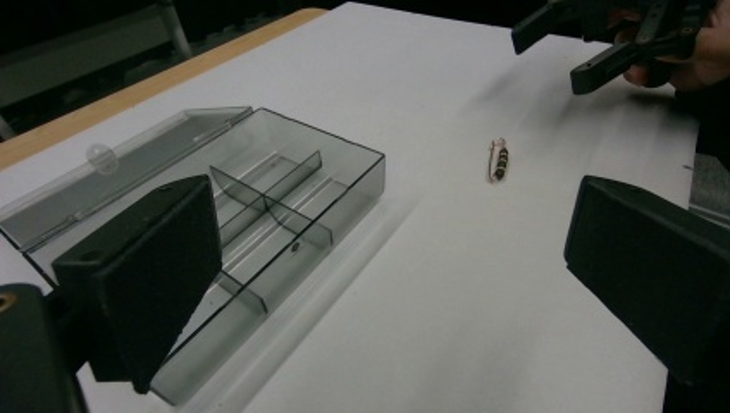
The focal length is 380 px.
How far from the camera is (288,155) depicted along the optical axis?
32.3 cm

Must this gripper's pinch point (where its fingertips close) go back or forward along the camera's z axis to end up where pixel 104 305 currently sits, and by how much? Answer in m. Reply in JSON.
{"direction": "back", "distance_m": 0.054}

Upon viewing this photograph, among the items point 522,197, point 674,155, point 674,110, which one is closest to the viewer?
point 522,197

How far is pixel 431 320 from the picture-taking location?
0.215 m

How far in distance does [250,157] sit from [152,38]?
1640 millimetres

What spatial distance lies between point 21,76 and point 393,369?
68.00 inches

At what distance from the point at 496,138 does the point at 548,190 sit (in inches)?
2.94

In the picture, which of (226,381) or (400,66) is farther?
(400,66)

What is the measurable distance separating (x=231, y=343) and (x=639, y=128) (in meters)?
0.378

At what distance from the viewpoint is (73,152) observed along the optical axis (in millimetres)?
359

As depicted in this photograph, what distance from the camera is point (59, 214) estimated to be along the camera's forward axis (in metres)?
0.291

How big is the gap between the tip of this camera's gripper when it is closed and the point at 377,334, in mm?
122

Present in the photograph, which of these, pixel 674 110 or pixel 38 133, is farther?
pixel 38 133

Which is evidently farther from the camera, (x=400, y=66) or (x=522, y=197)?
(x=400, y=66)

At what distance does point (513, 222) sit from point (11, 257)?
360 millimetres

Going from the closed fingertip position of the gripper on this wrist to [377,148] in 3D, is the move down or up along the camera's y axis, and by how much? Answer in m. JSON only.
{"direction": "up", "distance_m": 0.054}

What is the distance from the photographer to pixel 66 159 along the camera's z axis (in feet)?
1.148

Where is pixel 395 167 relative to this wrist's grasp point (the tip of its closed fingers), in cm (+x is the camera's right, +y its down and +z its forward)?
(1.5, -3.5, 20.5)

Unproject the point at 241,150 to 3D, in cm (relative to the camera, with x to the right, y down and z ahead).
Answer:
(-10.2, -4.7, 31.0)

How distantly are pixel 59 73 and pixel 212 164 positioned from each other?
1555mm

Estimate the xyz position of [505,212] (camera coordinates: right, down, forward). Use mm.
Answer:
(102, 4, 273)

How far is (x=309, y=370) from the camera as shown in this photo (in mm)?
199

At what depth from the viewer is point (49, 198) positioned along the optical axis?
0.305 meters

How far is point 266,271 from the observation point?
195mm

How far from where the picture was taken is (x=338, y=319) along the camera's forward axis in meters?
0.219

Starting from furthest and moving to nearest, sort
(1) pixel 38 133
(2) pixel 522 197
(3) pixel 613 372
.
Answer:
(1) pixel 38 133 → (2) pixel 522 197 → (3) pixel 613 372

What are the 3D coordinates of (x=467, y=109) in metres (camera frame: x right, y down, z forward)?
(0.103, -0.098, 0.375)
